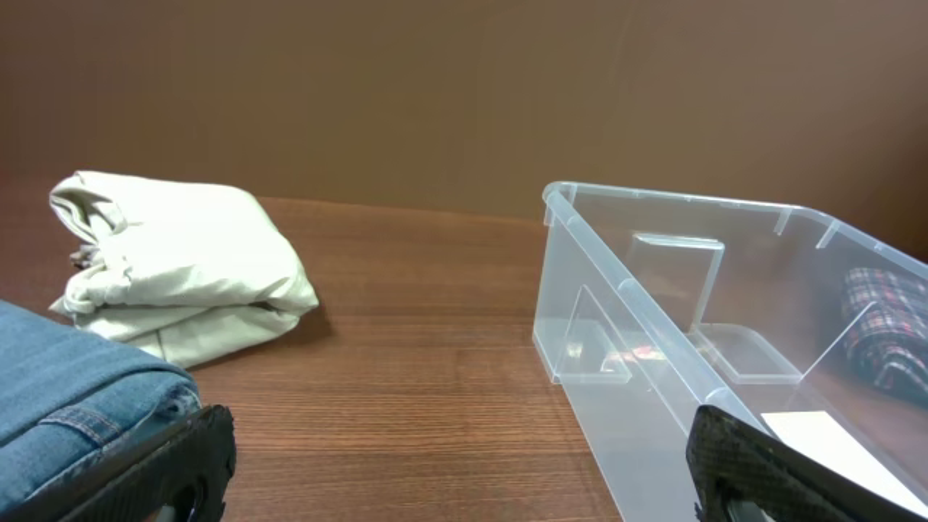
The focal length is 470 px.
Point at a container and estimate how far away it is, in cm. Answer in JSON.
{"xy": [690, 313], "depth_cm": 44.8}
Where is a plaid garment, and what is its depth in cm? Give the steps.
Pixel: (888, 335)
Endpoints: (884, 270), (884, 389)
Size in pixels = 389 - 270 = 119 px
Actual size ≈ 8.8 cm
Distance = focal length × actual size / size in pixels = 470 × 8.8 / 119 = 34.8 cm
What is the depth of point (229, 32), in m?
0.490
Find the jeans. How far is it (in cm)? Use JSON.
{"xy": [92, 393], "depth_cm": 23.1}
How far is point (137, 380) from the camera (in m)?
0.245
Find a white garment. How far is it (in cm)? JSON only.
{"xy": [192, 289], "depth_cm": 31.1}
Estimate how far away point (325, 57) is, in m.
0.514
